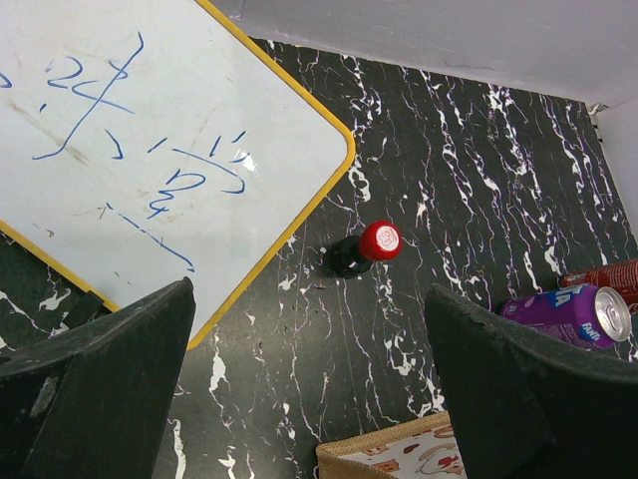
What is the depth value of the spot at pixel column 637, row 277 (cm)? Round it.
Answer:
Approx. 45 centimeters
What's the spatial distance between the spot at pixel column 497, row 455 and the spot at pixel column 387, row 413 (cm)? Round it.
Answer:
Approx. 31 centimeters
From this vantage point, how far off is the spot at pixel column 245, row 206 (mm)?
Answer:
Approx. 278 millimeters
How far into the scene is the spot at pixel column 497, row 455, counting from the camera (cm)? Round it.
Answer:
Approx. 9 centimeters
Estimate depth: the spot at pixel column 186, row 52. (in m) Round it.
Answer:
Approx. 0.26 meters
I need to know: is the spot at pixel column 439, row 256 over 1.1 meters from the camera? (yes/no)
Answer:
No
